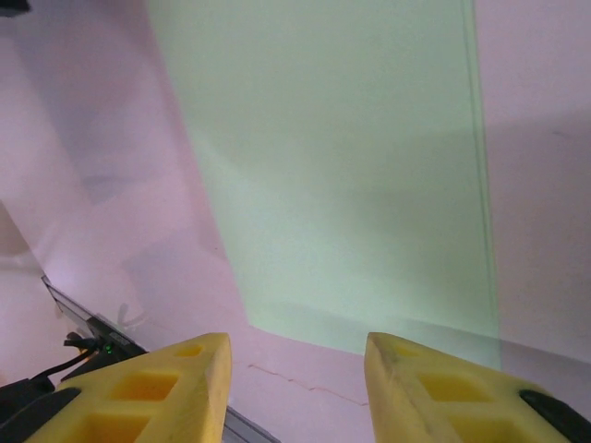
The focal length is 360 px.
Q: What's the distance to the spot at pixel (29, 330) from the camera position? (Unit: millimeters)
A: 599 mm
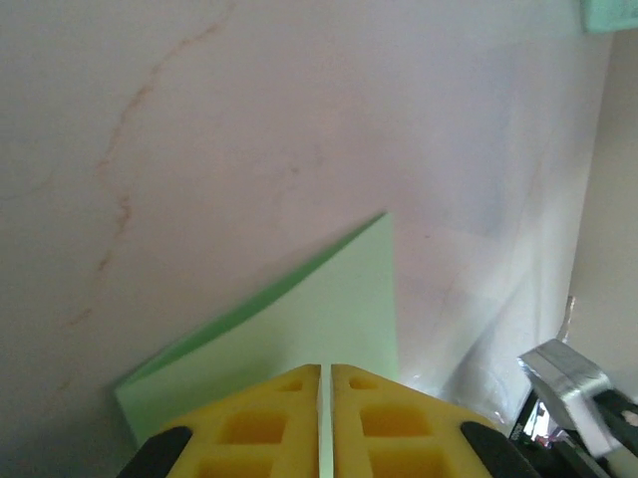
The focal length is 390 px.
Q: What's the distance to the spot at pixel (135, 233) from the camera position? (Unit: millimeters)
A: 72 mm
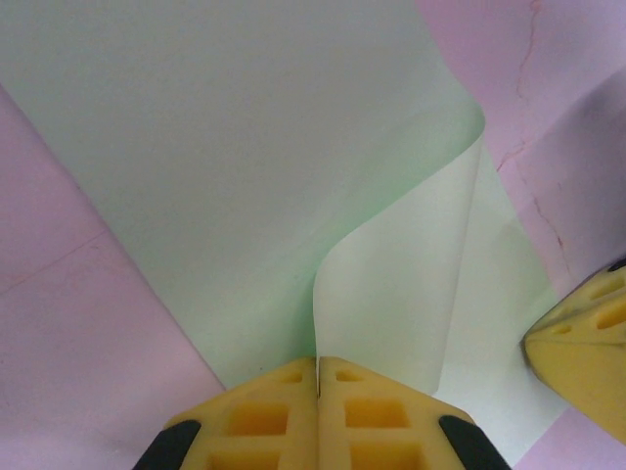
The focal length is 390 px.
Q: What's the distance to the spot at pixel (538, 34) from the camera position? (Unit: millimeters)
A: 122 mm
